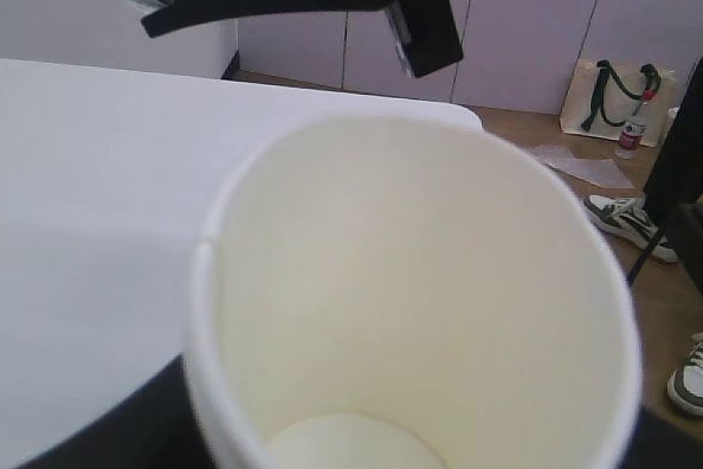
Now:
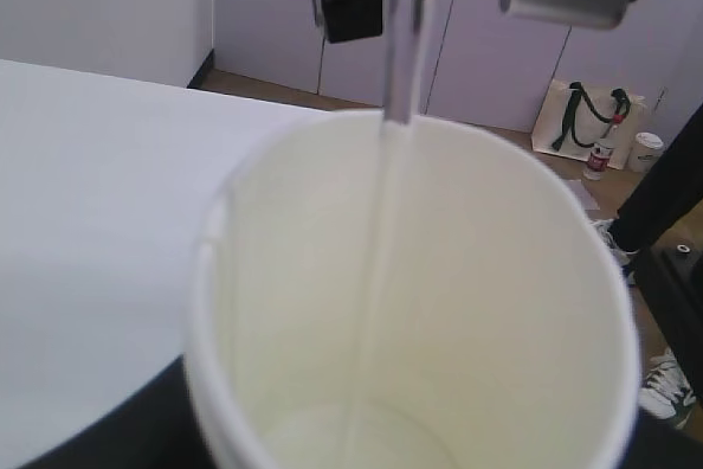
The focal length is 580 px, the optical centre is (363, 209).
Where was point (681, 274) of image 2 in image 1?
out of view
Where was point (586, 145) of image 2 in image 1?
[617, 123]
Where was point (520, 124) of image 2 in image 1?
[547, 107]
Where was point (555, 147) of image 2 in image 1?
[585, 127]
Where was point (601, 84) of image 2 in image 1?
[628, 62]
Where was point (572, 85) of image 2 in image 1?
[599, 64]
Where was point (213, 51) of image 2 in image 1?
[238, 53]
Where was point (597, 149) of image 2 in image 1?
[628, 127]
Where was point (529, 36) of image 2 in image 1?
[552, 16]
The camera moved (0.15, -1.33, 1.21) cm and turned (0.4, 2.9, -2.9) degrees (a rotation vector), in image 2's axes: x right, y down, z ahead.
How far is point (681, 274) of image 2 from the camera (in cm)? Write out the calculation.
In image 1: out of view, so can't triangulate
Depth ≈ 32.8 cm
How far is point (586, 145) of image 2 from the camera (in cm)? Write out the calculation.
In image 1: (617, 123)
Lens distortion: small
Without the rotation = (617, 123) rotated by (-0.4, -2.9, 2.9) degrees = (586, 141)
Disparity in y = 141 - 145 = -4 px, too small to triangulate
Depth ≈ 206.2 cm
